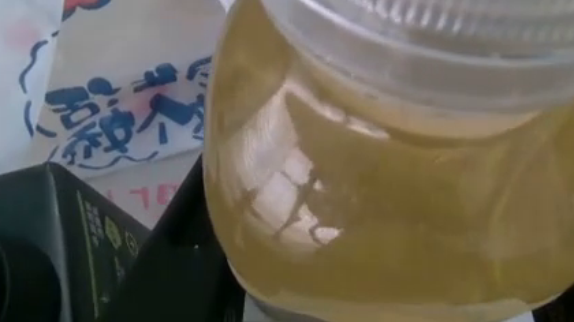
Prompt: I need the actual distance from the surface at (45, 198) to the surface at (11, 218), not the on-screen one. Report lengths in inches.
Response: Around 0.3 in

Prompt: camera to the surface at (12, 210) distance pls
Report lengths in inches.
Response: Around 4.7 in

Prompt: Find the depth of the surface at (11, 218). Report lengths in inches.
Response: Around 4.7 in

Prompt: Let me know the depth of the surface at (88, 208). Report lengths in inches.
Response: Around 5.2 in

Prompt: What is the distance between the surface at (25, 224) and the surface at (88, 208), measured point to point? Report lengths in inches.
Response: Around 0.7 in

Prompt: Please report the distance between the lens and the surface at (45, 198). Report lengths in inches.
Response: Around 4.7 in

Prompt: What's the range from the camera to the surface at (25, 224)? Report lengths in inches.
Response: Around 4.6 in

